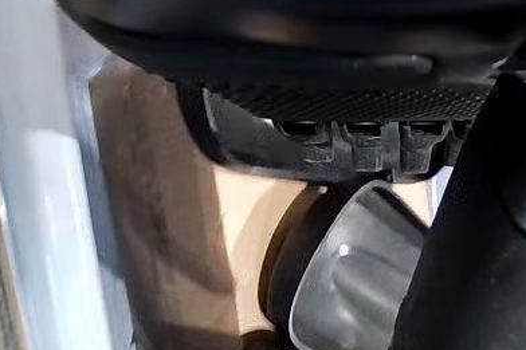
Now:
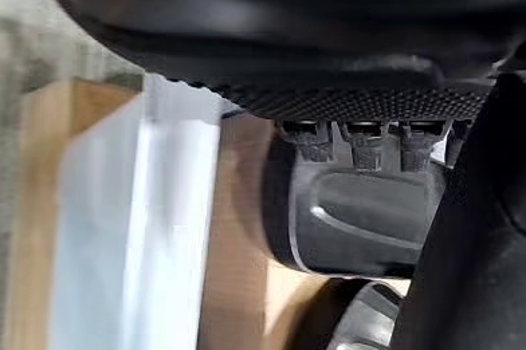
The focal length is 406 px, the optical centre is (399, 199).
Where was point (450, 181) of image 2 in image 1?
on the gripper
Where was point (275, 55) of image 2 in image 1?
on the gripper
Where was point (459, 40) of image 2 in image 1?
on the gripper
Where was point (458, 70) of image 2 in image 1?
on the gripper
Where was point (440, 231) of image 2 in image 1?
on the gripper
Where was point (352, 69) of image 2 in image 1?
on the gripper
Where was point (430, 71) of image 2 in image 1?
on the gripper
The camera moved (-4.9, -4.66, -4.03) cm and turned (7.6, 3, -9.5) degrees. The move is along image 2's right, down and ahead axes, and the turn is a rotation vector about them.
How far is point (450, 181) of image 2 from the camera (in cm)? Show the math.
In image 1: it moves with the camera, so can't triangulate
Estimated depth ≈ 8.4 cm
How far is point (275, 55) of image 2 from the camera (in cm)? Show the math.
In image 1: it moves with the camera, so can't triangulate
Estimated depth ≈ 6.3 cm
